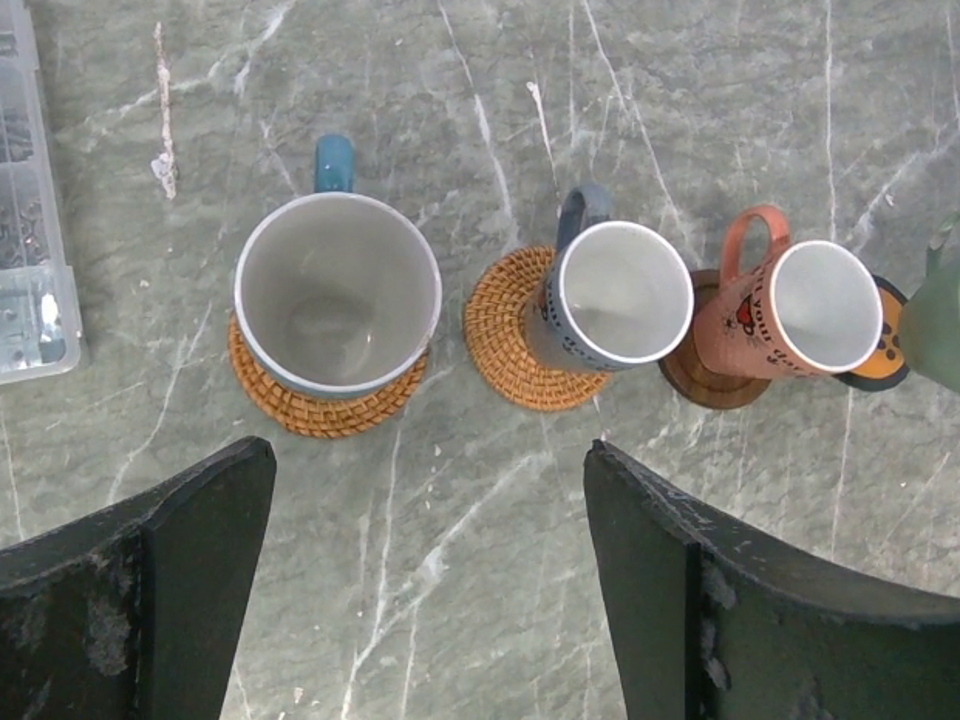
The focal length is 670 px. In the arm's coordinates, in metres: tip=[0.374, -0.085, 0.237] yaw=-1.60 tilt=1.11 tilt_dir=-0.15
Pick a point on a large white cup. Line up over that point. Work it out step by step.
Large white cup: at (339, 291)
Going straight down, the gripper lands at: (343, 486)
Error right in the image ≈ -0.008 m
Error up in the image ≈ 0.103 m
Image right, in the arm's axes = (cos(yaw), sin(yaw)) = (cos(-1.60), sin(-1.60)) = (-0.029, -1.000)
Image up, in the arm's axes = (-sin(yaw), cos(yaw)) = (1.000, -0.029)
Move = error right * image right + error up * image up = -0.008 * (-0.029, -1.000) + 0.103 * (1.000, -0.029) = (0.103, 0.005) m
New position = tip + move = (0.374, -0.085) + (0.103, 0.005) = (0.477, -0.080) m
Distance to move = sqrt(0.103^2 + 0.005^2) = 0.103 m
Lined up to begin with (within 0.02 m)? 0.103 >= 0.02, so no
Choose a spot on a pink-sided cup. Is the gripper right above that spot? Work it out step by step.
Pink-sided cup: at (813, 306)
Going straight down, the gripper lands at: (343, 486)
Error right in the image ≈ 0.249 m
Error up in the image ≈ 0.101 m
Image right, in the arm's axes = (cos(yaw), sin(yaw)) = (cos(-1.60), sin(-1.60)) = (-0.029, -1.000)
Image up, in the arm's axes = (-sin(yaw), cos(yaw)) = (1.000, -0.029)
Move = error right * image right + error up * image up = 0.249 * (-0.029, -1.000) + 0.101 * (1.000, -0.029) = (0.094, -0.252) m
New position = tip + move = (0.374, -0.085) + (0.094, -0.252) = (0.468, -0.337) m
Distance to move = sqrt(0.094^2 + (-0.252)^2) = 0.269 m
Lined up (within 0.02 m)? 0.269 >= 0.02, so no
